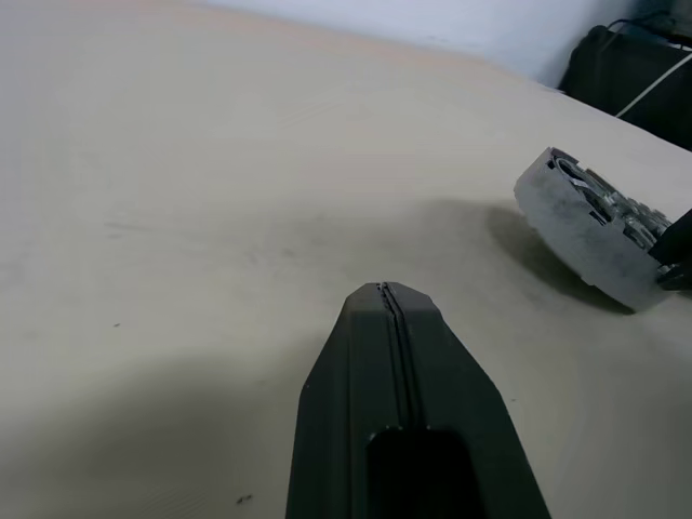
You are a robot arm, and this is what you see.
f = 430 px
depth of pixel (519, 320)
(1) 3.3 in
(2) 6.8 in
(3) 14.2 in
2

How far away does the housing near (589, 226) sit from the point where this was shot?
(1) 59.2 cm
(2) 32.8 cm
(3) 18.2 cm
3

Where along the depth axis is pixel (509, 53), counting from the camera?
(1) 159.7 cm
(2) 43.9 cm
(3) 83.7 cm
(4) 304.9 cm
3

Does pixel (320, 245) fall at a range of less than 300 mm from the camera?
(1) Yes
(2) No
1

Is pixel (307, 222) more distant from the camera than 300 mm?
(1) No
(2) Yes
1

